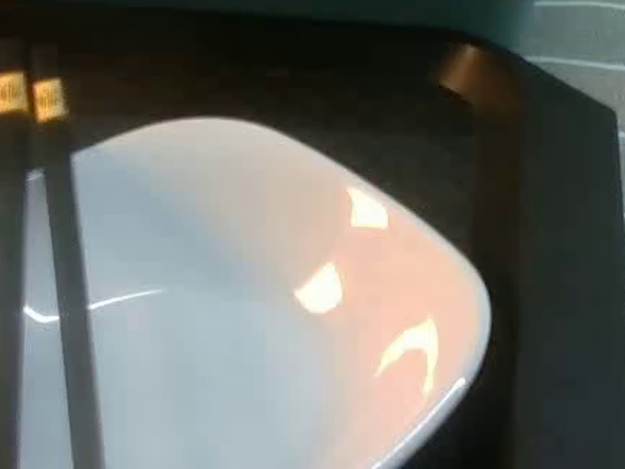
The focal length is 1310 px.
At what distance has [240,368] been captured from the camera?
317mm

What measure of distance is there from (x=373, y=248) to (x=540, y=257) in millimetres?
41

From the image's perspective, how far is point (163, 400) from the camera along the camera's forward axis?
1.013 feet

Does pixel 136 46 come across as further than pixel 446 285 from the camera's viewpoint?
Yes

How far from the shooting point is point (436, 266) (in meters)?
0.303

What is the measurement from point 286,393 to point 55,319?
0.184 ft

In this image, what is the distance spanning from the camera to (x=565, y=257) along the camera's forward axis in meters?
0.318

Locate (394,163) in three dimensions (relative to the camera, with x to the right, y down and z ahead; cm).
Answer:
(2.4, -2.1, 38.9)

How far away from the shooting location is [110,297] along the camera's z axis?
330mm

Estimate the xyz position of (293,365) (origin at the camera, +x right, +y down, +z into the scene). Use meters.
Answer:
(-0.004, 0.032, 0.317)

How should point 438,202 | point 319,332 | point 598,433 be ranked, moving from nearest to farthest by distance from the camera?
point 598,433
point 319,332
point 438,202

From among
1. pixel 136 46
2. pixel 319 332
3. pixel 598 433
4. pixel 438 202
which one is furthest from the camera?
pixel 136 46

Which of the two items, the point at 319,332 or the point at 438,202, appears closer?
the point at 319,332

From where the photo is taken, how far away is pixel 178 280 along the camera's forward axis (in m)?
0.334

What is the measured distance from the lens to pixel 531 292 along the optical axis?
30.8 centimetres

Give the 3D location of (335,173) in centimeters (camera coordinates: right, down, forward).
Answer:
(0.6, -1.5, 32.9)

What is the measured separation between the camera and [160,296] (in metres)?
0.331

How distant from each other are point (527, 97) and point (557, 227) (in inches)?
2.35

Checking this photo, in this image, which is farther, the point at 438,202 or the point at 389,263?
the point at 438,202

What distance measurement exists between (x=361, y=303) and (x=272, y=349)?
24 millimetres

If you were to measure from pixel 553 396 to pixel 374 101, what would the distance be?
15.7cm

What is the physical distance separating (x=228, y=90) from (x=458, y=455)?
0.167 meters

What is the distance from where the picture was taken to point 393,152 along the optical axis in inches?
15.52
